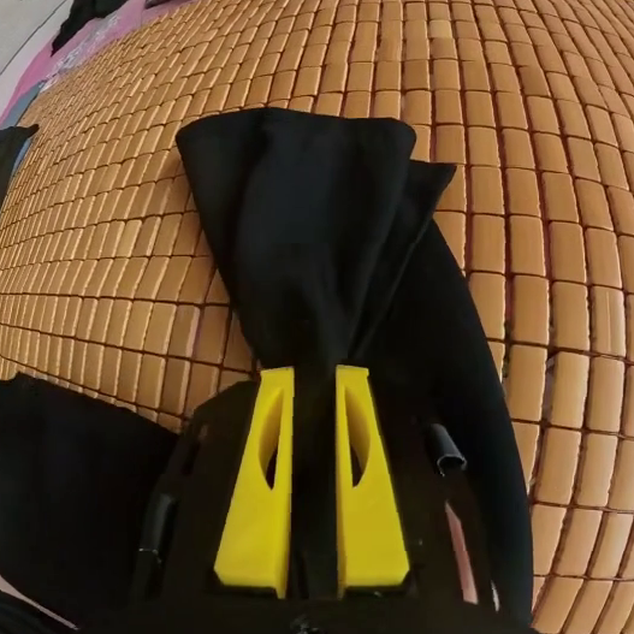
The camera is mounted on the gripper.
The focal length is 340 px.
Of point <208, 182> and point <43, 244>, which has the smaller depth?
Point <208, 182>.

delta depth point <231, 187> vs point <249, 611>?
About 7.2 inches.

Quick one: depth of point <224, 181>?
About 8.9 inches.

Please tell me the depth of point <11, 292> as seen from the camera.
About 13.2 inches.

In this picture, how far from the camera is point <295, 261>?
About 7.6 inches.

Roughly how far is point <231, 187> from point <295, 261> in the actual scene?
About 3.2 inches.

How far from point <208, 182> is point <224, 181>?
About 0.5 inches.

